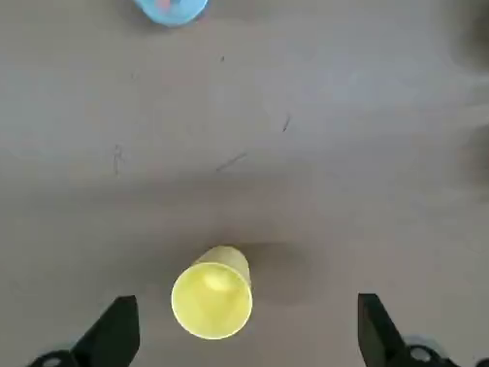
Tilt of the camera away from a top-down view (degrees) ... 11
